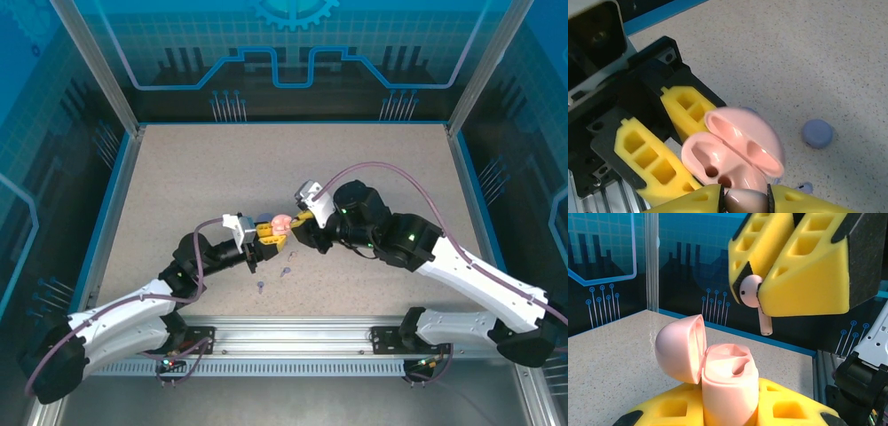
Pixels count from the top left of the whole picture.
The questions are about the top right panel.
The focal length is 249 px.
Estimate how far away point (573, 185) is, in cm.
41.4
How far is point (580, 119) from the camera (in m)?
0.135
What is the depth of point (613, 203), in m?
0.394
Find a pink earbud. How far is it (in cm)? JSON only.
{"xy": [748, 207], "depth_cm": 8.2}
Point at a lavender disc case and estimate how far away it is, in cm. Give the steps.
Position in the image: (817, 132)
Edge pixels: (804, 124), (830, 142)
Apparent size = sqrt((830 - 804)**2 + (142 - 124)**2) = 32 px
Real size ~ 5.1 cm
Distance from the camera = focal length * real size / apparent size = 249 * 5.1 / 32 = 39.7 cm
